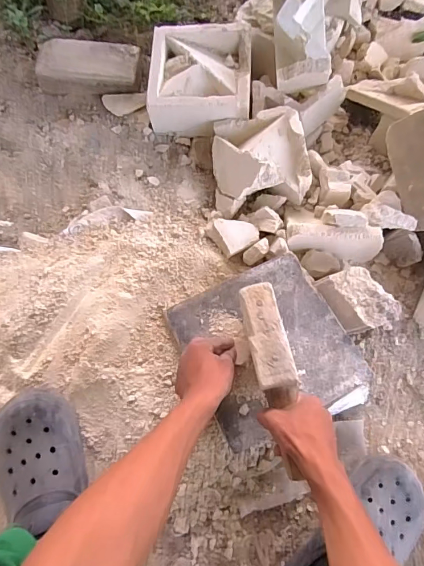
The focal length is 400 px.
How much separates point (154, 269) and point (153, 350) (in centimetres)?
13.5

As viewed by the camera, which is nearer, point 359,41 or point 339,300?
point 339,300

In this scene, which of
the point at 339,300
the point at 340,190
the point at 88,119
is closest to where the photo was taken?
the point at 339,300

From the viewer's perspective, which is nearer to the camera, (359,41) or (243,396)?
(243,396)

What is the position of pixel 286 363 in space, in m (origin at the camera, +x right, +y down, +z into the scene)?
(0.095, 0.101, 0.511)

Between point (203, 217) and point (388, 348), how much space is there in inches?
16.34

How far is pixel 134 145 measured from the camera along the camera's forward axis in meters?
0.836

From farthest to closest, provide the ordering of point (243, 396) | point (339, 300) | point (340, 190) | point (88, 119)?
point (88, 119), point (340, 190), point (339, 300), point (243, 396)

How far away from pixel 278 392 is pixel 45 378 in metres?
0.336

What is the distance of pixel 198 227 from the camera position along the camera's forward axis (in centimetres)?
74.6

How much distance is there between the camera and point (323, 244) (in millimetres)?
716

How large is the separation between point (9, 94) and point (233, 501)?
35.83 inches

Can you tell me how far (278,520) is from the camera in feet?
1.974

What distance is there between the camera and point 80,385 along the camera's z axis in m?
0.594

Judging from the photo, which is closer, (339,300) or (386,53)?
(339,300)

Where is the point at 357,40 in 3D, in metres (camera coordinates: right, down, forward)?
(0.337, -0.562, 0.937)

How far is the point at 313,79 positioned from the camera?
0.744m

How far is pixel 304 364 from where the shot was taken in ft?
2.049

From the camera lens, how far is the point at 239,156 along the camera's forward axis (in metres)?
0.745

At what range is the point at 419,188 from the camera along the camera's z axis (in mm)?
708

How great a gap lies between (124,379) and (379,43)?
915 millimetres

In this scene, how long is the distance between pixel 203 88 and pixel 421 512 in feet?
2.643

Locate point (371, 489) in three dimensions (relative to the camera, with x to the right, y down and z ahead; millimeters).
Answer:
(226, 292, 573)
